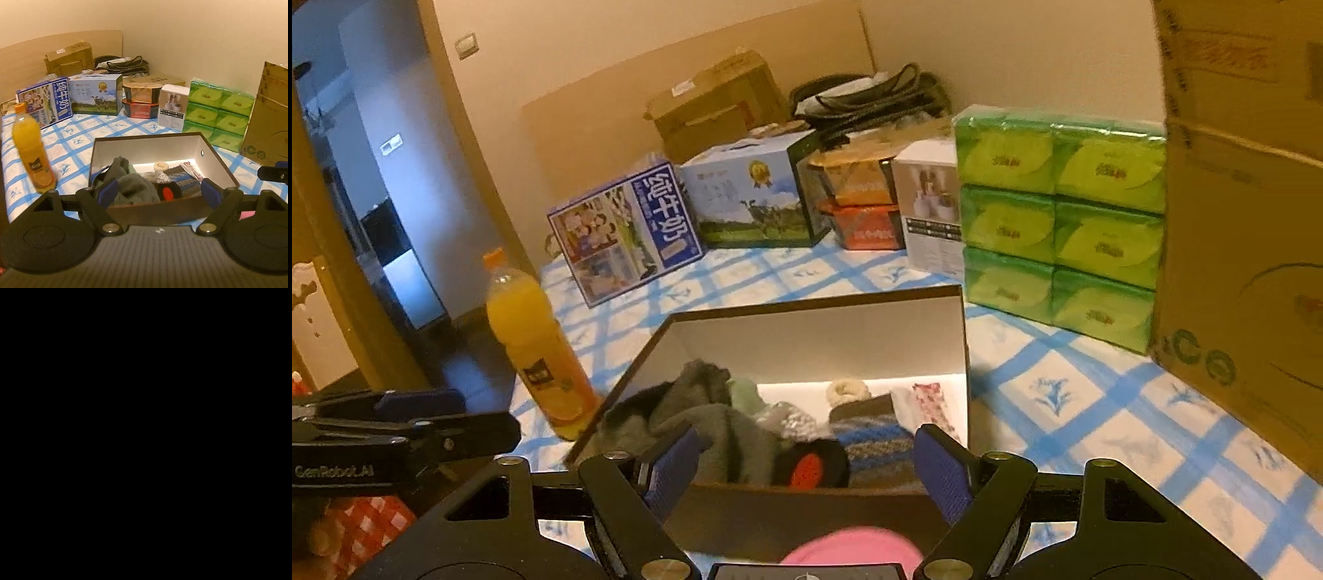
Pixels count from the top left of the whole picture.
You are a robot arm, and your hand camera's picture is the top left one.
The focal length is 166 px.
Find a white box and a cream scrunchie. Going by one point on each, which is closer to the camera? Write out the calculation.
White box: at (173, 111), depth: about 73.2 cm
Cream scrunchie: at (161, 165), depth: about 55.4 cm
Compare the depths: 55.4 < 73.2
Closer to the camera: cream scrunchie
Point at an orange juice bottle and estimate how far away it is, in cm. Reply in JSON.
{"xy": [32, 150], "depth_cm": 33.4}
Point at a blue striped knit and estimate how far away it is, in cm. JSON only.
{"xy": [184, 179], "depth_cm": 47.5}
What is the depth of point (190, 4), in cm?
96.0
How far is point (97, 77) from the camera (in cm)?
77.6
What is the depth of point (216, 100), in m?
0.610
